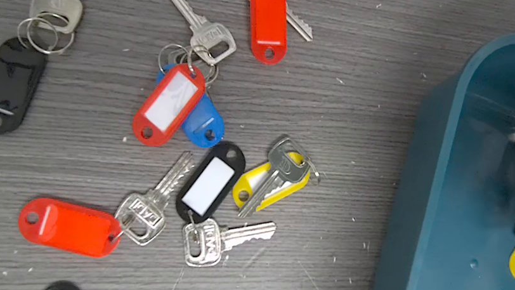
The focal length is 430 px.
est. length of the red-tagged key at (70, 227) (meters) = 0.050
distance camera to the red tag at (269, 2) (meters) = 0.258
the bare silver key at (143, 209) distance from viewpoint (meters) = 0.233
